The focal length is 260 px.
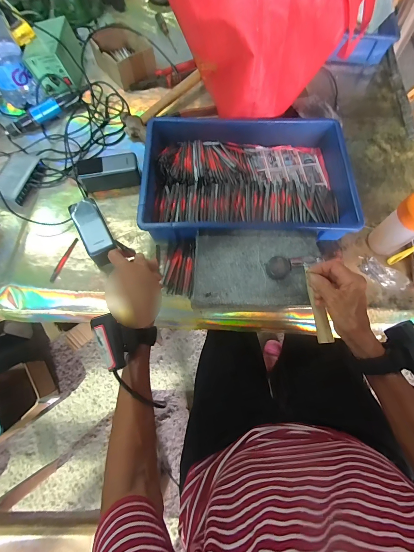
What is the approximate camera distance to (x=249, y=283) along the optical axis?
45.8 cm

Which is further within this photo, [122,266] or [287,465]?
[122,266]

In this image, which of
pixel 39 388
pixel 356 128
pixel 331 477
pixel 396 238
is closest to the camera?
pixel 331 477

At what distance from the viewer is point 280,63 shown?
0.516 metres

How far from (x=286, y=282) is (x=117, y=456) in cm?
35.4

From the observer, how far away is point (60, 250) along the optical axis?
1.744 ft

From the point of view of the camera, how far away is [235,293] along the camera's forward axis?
1.480 ft

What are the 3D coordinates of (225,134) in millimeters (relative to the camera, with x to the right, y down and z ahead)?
(44, -336, 611)

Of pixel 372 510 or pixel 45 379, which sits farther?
pixel 45 379

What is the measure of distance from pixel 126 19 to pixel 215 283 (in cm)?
95.3

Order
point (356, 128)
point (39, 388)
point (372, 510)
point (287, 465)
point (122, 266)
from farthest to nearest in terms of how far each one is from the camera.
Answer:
point (39, 388), point (356, 128), point (122, 266), point (287, 465), point (372, 510)

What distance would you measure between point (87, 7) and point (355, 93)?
896 millimetres

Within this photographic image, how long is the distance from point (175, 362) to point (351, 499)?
0.778 metres

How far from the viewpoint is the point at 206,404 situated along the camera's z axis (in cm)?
47.9

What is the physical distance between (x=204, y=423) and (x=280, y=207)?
1.430 feet

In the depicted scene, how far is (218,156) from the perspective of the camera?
1.922ft

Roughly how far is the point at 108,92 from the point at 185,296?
611 millimetres

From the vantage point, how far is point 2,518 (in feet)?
1.553

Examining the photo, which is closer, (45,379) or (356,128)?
(356,128)

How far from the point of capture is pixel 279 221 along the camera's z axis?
0.525 meters

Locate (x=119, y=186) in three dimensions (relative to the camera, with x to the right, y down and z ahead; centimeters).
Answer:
(-20.0, -20.4, 58.9)

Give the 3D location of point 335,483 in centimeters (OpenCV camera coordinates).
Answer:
(13.2, 21.3, 26.5)

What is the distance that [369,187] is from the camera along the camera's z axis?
60.1 cm
